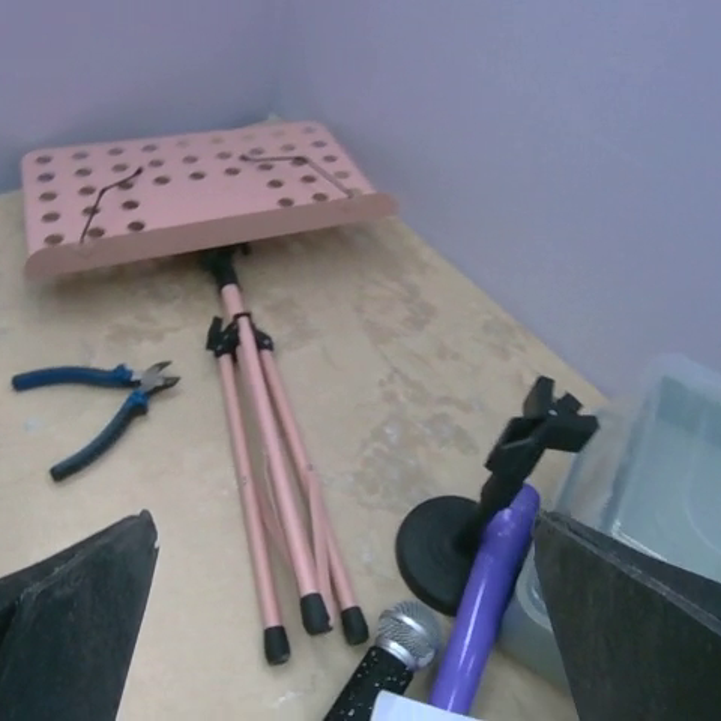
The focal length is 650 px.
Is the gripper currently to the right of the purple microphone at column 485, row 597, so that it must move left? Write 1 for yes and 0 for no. 0
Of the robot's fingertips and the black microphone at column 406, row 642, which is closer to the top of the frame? The robot's fingertips
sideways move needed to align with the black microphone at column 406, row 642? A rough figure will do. Right: 0.04 m
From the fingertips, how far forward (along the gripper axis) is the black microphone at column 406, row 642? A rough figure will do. 0.14 m
